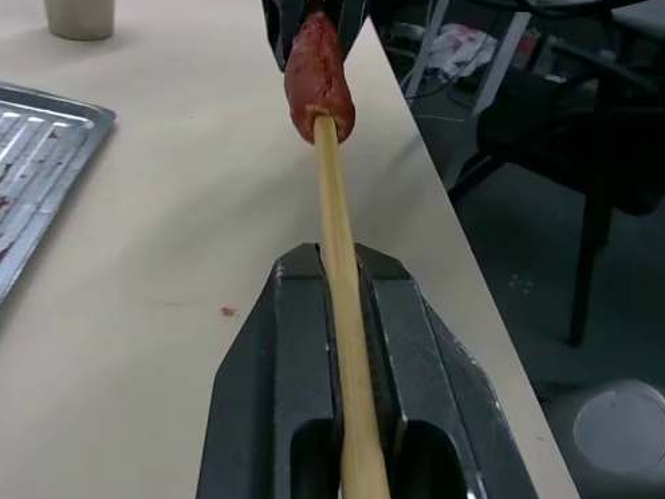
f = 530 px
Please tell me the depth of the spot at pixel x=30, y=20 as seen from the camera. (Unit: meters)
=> 0.383 meters
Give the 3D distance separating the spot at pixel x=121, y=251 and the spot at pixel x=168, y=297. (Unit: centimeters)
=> 3.2 centimeters
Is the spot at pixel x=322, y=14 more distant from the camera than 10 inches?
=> no
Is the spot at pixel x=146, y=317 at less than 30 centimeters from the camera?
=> yes
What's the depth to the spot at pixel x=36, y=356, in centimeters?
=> 16.4 centimeters
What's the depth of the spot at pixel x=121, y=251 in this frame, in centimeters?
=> 21.0 centimeters
